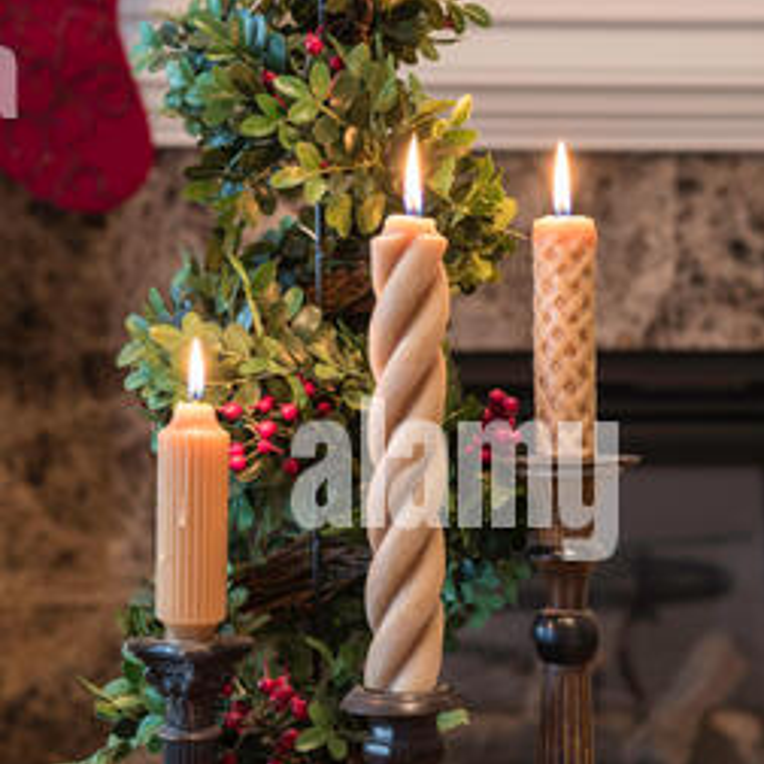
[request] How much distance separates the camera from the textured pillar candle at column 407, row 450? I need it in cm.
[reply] 96.9 centimetres
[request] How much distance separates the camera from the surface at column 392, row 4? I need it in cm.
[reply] 112.6 centimetres
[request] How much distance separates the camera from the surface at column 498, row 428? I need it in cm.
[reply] 112.5 centimetres
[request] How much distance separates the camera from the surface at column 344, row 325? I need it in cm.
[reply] 115.6 centimetres
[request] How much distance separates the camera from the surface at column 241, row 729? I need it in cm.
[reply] 111.6 centimetres
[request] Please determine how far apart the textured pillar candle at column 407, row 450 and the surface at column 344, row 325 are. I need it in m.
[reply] 0.205 metres
